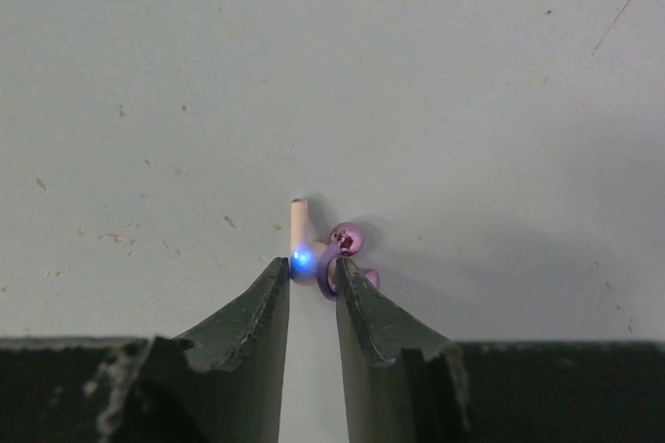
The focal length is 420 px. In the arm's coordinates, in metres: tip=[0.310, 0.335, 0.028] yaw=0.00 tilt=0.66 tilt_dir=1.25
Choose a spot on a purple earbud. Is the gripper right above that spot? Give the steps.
Purple earbud: at (348, 233)
Spot straight below the gripper: (308, 261)
Offset right in the image ≈ 0.016 m
Offset up in the image ≈ 0.009 m
Image right, in the arm's axes = (cos(yaw), sin(yaw)) = (cos(0.00), sin(0.00)) = (1.000, 0.000)
Image up, in the arm's axes = (-sin(yaw), cos(yaw)) = (0.000, 1.000)
Move = offset right × image right + offset up × image up = 0.016 × (1.000, 0.000) + 0.009 × (0.000, 1.000) = (0.016, 0.009) m
Goal = tip + move = (0.310, 0.335) + (0.016, 0.009) = (0.326, 0.344) m
Length of the move = √(0.016² + 0.009²) = 0.018 m
Lined up (within 0.02 m)? 0.018 < 0.02, so yes
